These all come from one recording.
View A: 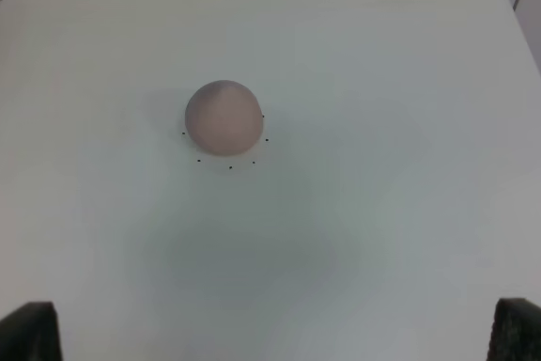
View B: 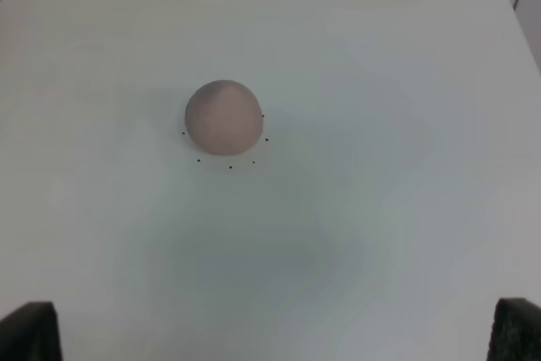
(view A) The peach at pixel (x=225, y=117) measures 6.6 cm across.
